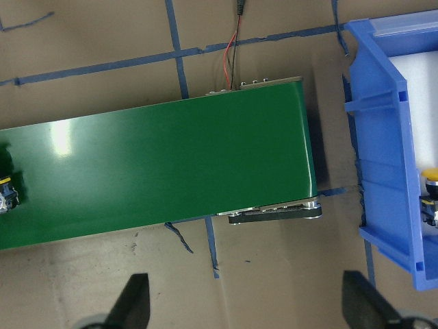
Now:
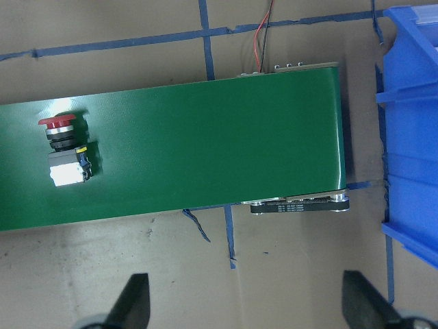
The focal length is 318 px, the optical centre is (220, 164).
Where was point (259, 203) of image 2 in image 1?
[236, 213]
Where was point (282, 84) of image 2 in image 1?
[249, 100]
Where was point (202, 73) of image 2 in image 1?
[177, 92]
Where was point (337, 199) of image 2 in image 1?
[309, 207]
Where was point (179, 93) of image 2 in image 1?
[152, 113]
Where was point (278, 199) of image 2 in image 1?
[253, 208]
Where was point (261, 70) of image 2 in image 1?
[232, 87]
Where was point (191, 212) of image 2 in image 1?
[173, 224]
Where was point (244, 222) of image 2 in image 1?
[225, 232]
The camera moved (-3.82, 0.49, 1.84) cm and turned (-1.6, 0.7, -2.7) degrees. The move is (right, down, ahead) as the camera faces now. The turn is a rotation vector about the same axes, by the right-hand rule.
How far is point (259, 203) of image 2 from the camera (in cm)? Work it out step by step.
In image 1: (236, 213)
Lens distortion: small
Without the rotation = (236, 213) rotated by (1.6, -0.7, 2.7) degrees = (230, 205)
Shift in x = 230 - 259 = -29 px
Pixels from centre = 230 - 220 = 10 px
Depth = (focal length × move right - pixels from centre × move ahead) / shift = (318 × (-3.82) - 10 × 1.84) / (-29) = (-1214.76 - 18.4) / (-29) = -1233.16 / (-29) = 42.5 cm
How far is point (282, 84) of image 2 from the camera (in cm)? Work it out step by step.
In image 1: (249, 100)
Lens distortion: small
Without the rotation = (249, 100) rotated by (1.6, -0.7, 2.7) degrees = (248, 92)
Shift in x = 248 - 282 = -34 px
Pixels from centre = 248 - 220 = 28 px
Depth = (focal length × move right - pixels from centre × move ahead) / shift = (318 × (-3.82) - 28 × 1.84) / (-34) = (-1214.76 - 51.52) / (-34) = -1266.28 / (-34) = 37.2 cm
